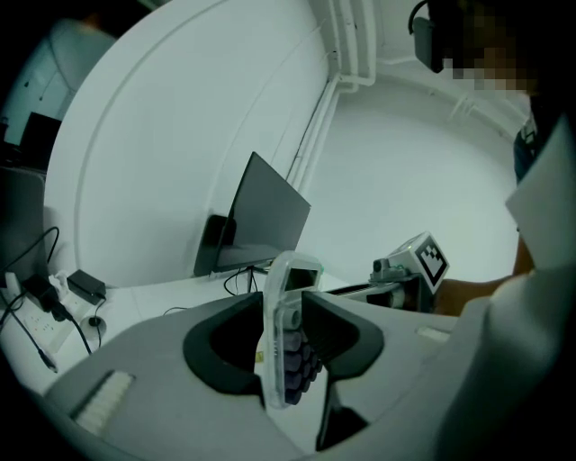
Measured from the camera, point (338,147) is 1.206 metres away.
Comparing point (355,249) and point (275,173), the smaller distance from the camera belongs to point (275,173).
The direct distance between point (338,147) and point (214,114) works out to 1.217 metres.
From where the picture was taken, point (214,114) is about 0.372 metres away.
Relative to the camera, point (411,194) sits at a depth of 0.986 metres.
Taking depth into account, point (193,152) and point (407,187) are 1.575 metres apart.
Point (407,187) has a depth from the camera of 1.000 metres.
